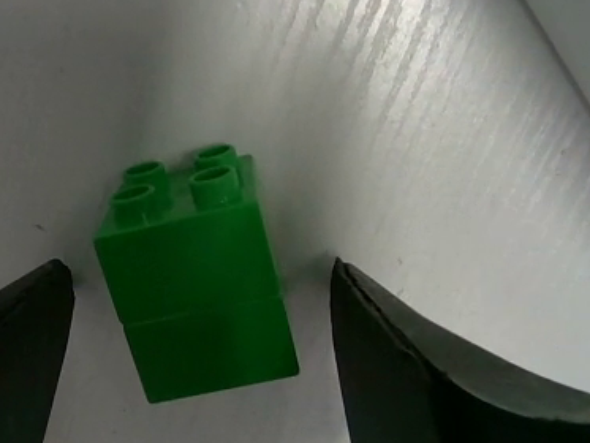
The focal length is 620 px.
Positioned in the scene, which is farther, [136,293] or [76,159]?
[76,159]

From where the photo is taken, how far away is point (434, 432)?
7.8 cm

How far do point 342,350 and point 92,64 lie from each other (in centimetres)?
8.0

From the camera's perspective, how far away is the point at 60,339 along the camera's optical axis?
0.135 metres

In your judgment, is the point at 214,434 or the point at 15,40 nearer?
the point at 15,40

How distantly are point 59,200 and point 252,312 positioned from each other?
55 mm

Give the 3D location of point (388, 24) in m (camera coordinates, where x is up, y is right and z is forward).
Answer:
(0.041, 0.019, 0.131)

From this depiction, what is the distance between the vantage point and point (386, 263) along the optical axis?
0.503 ft

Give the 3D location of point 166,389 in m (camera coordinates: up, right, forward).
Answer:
(-0.034, -0.026, 0.124)

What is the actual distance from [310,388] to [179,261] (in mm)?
69

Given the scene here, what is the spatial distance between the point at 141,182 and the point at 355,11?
57 millimetres

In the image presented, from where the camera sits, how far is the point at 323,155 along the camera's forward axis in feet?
0.463

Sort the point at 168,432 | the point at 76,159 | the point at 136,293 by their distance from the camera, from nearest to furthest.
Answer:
the point at 136,293 < the point at 76,159 < the point at 168,432

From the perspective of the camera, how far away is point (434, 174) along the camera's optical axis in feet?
0.478

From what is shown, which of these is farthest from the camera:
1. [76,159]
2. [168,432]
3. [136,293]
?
[168,432]

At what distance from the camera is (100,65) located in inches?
5.06

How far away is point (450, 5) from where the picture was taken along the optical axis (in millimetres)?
131

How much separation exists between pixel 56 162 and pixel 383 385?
86 millimetres

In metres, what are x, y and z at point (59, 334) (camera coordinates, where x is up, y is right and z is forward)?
(-0.025, -0.052, 0.133)

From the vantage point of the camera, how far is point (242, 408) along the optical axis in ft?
0.547

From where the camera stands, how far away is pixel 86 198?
0.140 m

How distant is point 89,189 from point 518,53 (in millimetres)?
99
